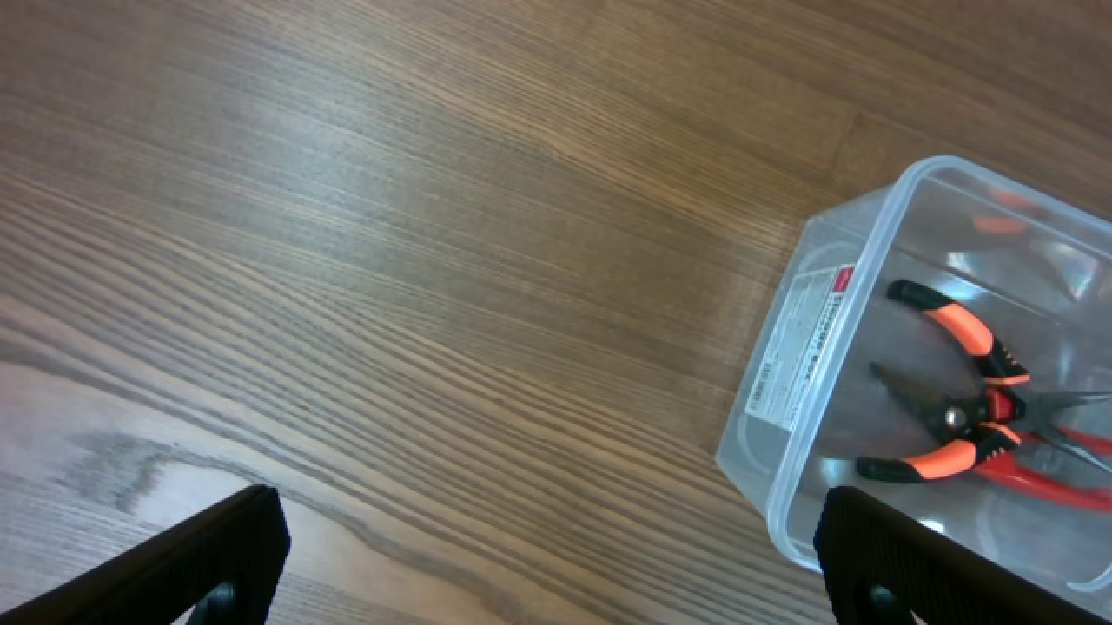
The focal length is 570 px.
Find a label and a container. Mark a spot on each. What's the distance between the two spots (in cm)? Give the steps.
Label: pixel (817, 292), depth ≈ 26.0 cm
Container: pixel (959, 231), depth ≈ 33.8 cm
Difference across the image ≈ 13.0 cm
Depth difference = 33.8 - 26.0 = 7.8 cm
Total distance = √(difference across the image² + depth difference²) = √(13.0² + 7.8²) = 15.2 cm
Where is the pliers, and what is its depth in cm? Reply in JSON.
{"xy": [982, 424], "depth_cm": 32.3}
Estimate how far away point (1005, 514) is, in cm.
34.7
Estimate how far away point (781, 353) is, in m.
0.282
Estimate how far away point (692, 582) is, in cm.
33.2
